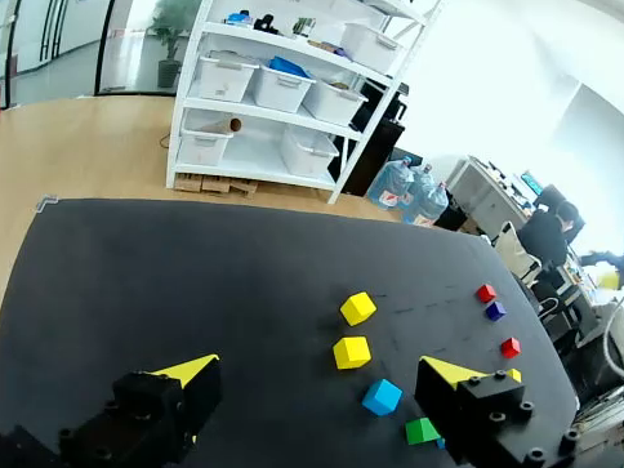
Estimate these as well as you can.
Q1. To move the view from the yellow cube at (352, 355) over to the red cube at (509, 348), should the camera pan left or right?
A1. Right.

Q2. Rotate this picture by 180°. Which side is the red cube at (509, 348) on relative to the yellow cube at (352, 355), right or left?
A2. Left.

Q3. With scissors working up from the picture's bottom, which of the yellow cube at (352, 355) or the green cube at (422, 432) do they reach first?
A3. The green cube.

